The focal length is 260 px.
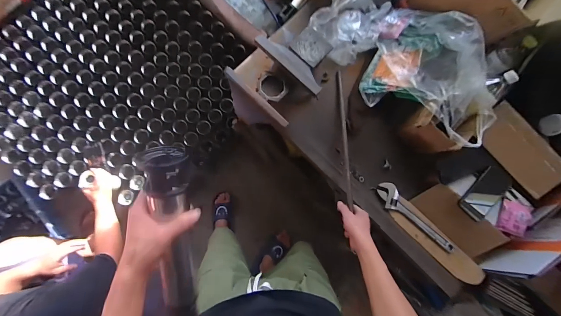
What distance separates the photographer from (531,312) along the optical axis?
1745 millimetres

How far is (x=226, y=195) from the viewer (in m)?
1.46

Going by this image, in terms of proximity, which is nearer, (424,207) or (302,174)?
(424,207)

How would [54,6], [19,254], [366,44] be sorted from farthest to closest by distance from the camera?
[54,6] → [19,254] → [366,44]

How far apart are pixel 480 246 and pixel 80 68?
1760 millimetres

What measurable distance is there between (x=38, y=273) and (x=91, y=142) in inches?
22.29

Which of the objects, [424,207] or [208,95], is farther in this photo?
[208,95]

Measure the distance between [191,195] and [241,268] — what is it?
0.76 meters

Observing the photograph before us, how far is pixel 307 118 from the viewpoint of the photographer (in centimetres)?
82.6

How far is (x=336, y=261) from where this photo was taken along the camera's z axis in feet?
4.31

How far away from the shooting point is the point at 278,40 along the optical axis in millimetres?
879

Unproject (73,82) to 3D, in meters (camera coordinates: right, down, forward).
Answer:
(-0.976, -0.356, 1.202)

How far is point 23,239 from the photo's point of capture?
3.404 ft

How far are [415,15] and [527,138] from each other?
50.5 cm

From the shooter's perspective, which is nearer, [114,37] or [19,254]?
[19,254]

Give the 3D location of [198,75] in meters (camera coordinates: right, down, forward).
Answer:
(-0.403, -0.402, 1.266)

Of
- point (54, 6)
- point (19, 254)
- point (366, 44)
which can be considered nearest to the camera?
point (366, 44)

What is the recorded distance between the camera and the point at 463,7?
0.72m

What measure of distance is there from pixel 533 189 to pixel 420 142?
15.42 inches

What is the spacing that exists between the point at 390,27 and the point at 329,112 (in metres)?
0.31

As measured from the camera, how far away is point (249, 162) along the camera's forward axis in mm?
1447

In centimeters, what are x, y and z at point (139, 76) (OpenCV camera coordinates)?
(-68.3, -39.5, 124.2)

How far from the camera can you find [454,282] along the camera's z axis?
0.84 m
